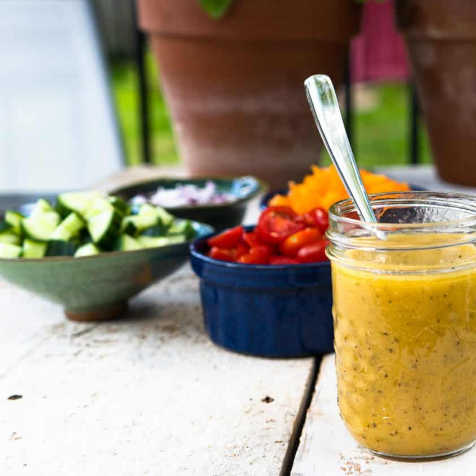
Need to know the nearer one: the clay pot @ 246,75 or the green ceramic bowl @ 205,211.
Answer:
The green ceramic bowl, it seems.
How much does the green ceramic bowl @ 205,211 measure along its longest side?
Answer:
I'd guess 10.1 centimeters.
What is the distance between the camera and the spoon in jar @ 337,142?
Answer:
About 60.2 centimeters from the camera.
